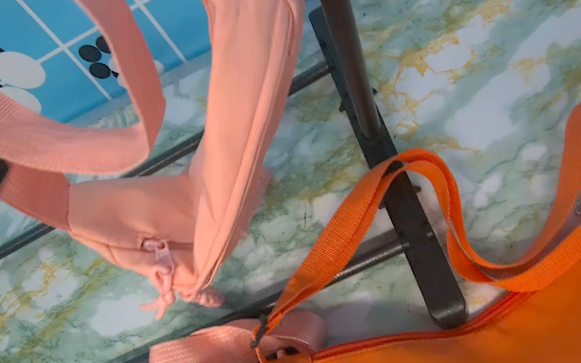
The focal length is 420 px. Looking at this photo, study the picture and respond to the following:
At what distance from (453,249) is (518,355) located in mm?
79

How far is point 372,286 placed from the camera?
0.345 metres

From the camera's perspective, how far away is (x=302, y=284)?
0.316 m

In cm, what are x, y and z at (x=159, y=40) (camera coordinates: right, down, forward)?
(-15.9, -15.8, 52.1)

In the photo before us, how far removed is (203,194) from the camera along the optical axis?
9.65 inches

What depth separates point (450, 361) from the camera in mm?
280

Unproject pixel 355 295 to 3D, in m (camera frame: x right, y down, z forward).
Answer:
(0.055, 0.091, 0.345)

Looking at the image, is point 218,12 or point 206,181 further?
point 206,181

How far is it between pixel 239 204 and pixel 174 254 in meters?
0.081

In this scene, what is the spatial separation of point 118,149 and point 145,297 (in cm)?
24.1

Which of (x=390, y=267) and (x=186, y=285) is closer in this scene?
(x=186, y=285)

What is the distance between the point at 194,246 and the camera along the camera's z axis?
10.48 inches

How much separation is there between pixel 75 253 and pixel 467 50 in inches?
17.54

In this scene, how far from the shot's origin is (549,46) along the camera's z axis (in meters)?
0.375

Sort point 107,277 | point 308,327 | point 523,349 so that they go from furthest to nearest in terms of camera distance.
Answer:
1. point 107,277
2. point 308,327
3. point 523,349

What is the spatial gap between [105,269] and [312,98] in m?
0.276

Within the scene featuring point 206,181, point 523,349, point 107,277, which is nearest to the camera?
point 206,181

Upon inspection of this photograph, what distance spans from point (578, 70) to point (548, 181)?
0.313 ft

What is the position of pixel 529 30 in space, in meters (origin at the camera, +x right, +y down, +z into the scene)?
(0.209, -0.121, 0.386)

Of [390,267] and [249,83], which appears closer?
[249,83]

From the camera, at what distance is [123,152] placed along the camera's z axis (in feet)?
0.691

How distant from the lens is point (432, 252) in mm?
319

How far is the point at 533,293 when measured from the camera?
0.979 feet
